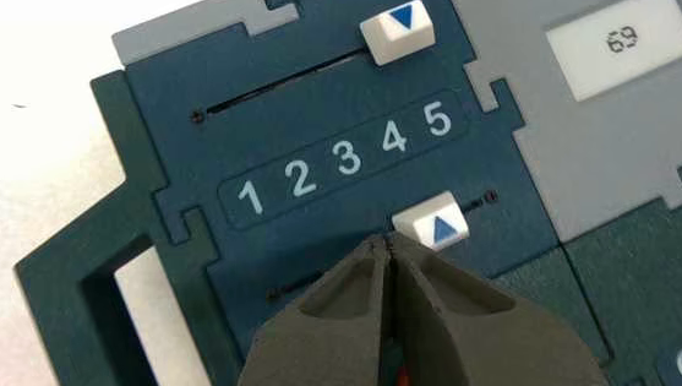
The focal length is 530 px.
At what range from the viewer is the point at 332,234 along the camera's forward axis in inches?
6.07

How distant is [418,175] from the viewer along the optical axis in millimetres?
157

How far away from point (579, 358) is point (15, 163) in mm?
238

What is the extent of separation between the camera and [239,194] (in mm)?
153

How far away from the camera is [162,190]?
151 mm

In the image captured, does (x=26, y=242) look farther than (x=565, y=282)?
Yes

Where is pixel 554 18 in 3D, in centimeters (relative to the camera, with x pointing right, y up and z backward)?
(6.8, 5.6, -16.4)

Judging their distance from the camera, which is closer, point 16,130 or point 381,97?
point 381,97

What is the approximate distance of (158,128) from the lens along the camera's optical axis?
0.498 feet

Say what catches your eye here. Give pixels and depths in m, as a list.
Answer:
- bottom slider [432, 222]: 0.148 m

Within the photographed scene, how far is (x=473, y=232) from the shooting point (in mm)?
158

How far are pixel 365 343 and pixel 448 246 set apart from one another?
81 mm

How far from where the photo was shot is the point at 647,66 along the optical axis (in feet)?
0.55

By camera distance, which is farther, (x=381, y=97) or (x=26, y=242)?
(x=26, y=242)

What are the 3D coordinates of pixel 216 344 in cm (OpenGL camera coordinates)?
(-3.4, -4.2, -15.0)

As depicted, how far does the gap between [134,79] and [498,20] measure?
0.11 metres

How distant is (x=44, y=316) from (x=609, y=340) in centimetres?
16.1

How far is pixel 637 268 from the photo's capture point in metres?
0.16
